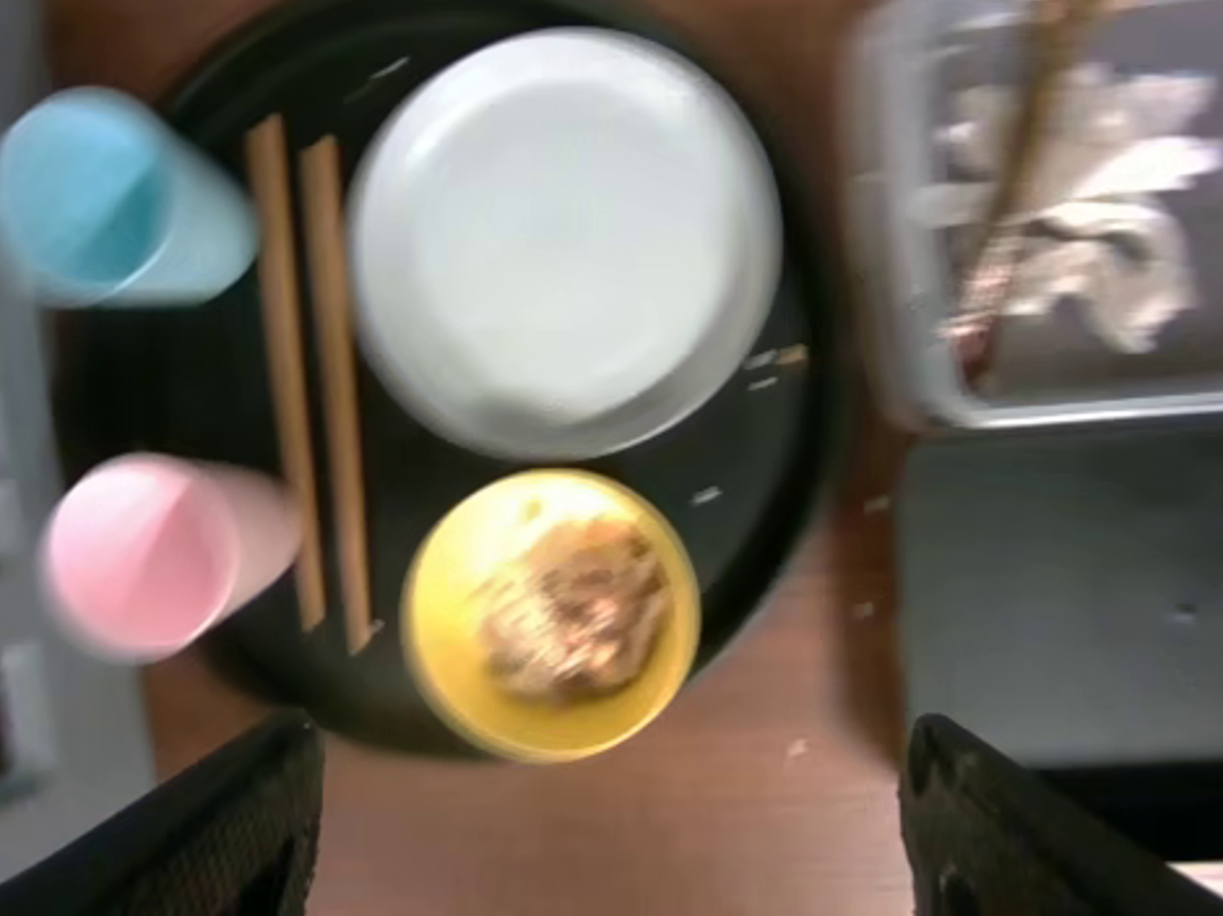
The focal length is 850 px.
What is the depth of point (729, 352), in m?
0.38
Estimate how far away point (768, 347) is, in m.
0.39
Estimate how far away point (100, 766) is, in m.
0.39
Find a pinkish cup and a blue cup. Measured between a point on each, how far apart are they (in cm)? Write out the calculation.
Pinkish cup: pixel (173, 539), depth ≈ 35.7 cm
Blue cup: pixel (120, 214), depth ≈ 36.2 cm
Difference across the image ≈ 14.2 cm
Depth difference = 36.2 − 35.7 = 0.5 cm
Total distance = √(difference across the image² + depth difference²) = √(14.2² + 0.5²) = 14.2 cm
